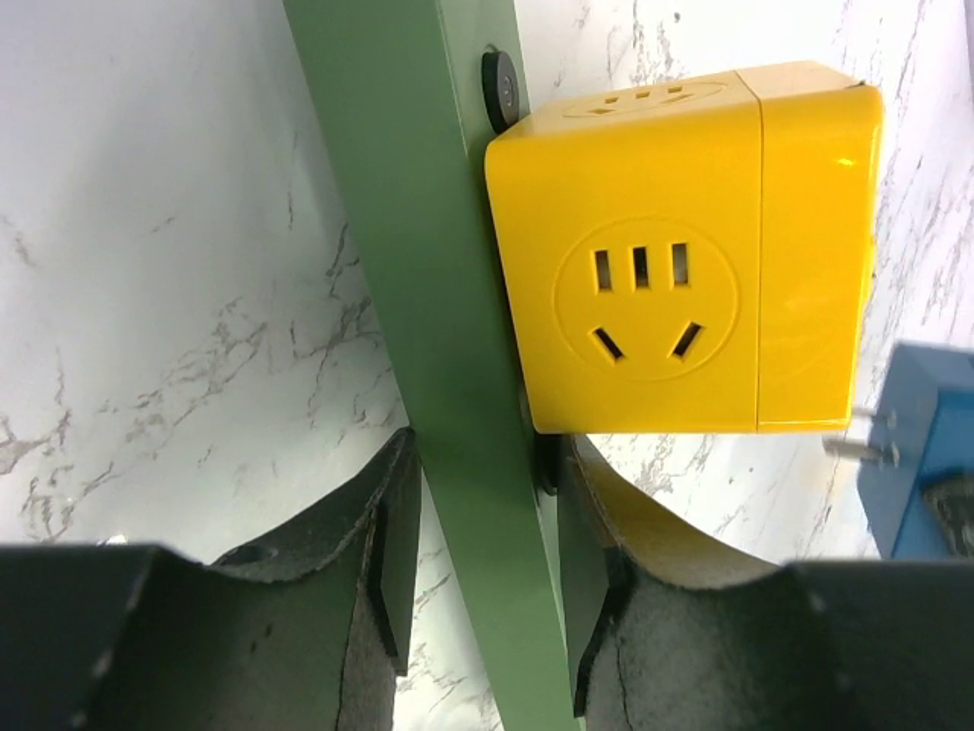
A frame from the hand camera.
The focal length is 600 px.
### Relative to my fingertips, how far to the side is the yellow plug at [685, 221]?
3.1 centimetres to the right or so.

